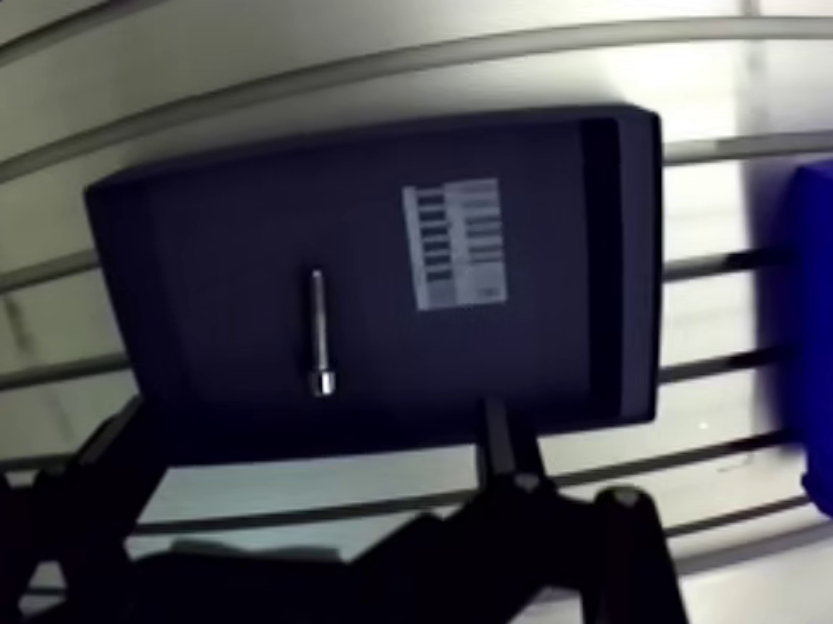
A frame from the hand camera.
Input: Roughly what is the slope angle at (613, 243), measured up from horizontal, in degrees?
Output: 75
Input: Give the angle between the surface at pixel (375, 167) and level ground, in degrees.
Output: 1
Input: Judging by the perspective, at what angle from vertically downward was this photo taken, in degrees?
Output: 23
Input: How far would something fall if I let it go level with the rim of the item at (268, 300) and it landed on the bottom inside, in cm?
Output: 2.3
